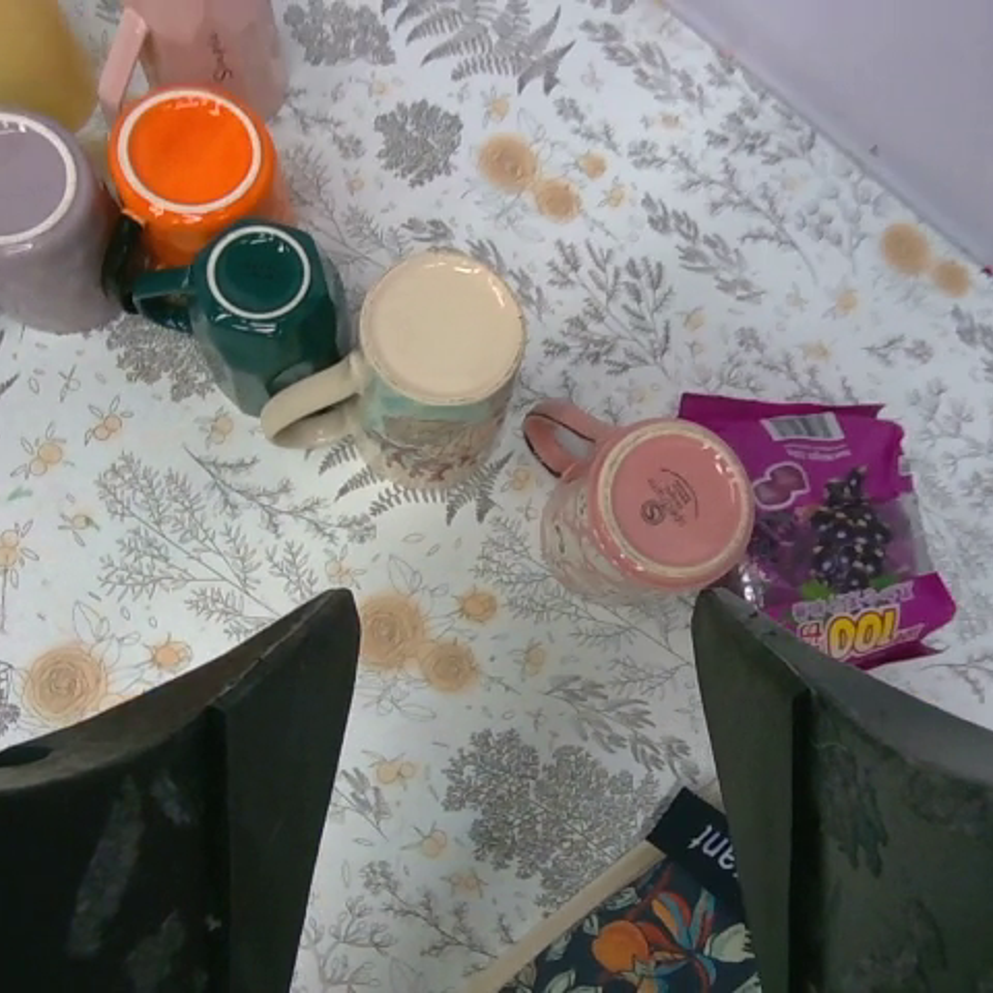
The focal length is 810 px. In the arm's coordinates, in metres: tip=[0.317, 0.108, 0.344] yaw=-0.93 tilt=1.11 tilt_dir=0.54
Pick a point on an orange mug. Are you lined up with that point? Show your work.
Orange mug: pixel (193, 156)
Spot straight below the gripper: (421, 669)
Gap right in the picture ≈ -0.128 m
Gap up in the picture ≈ 0.255 m
Picture right, in the arm's axes = (cos(yaw), sin(yaw)) = (cos(-0.93), sin(-0.93)) = (0.598, -0.802)
Picture up, in the arm's axes = (-sin(yaw), cos(yaw)) = (0.802, 0.598)
Move = gap right * picture right + gap up * picture up = -0.128 * (0.598, -0.802) + 0.255 * (0.802, 0.598) = (0.128, 0.255) m
Target = tip + move = (0.317, 0.108) + (0.128, 0.255) = (0.445, 0.363) m
Distance to move = sqrt(0.128^2 + 0.255^2) = 0.285 m
Lined up (within 0.02 m)? 0.285 >= 0.02, so no
